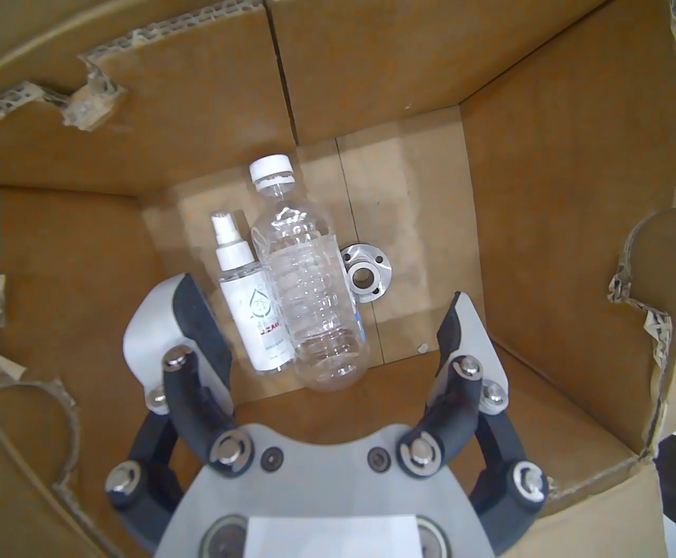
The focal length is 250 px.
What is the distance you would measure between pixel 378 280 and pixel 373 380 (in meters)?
0.095

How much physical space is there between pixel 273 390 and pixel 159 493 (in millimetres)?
194

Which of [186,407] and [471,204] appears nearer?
[186,407]

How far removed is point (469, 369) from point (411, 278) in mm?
170

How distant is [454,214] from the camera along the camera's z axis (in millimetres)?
233

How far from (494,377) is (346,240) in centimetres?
16.9

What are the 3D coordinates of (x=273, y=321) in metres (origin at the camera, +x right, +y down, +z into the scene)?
(-0.045, 0.032, 0.203)

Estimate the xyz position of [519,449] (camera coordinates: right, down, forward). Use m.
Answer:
(0.056, 0.050, 0.070)

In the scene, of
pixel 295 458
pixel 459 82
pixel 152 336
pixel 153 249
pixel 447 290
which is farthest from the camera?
pixel 447 290

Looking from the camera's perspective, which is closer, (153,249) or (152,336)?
(152,336)

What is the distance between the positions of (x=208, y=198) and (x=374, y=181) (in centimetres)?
14.5

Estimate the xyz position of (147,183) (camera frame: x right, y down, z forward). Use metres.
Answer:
(-0.137, -0.073, 0.182)

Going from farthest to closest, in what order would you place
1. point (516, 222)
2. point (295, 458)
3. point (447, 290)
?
point (447, 290) > point (516, 222) > point (295, 458)

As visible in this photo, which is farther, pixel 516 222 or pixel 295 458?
pixel 516 222

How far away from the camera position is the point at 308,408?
221 millimetres

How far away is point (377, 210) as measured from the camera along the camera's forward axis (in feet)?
0.747

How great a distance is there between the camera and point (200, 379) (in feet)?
0.256

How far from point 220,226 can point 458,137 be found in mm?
216

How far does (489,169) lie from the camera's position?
202mm

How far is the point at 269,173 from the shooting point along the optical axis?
0.178 m

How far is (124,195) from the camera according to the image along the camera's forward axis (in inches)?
7.48

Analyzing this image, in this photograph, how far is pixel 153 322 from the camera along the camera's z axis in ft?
0.269

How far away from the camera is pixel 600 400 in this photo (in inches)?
5.69
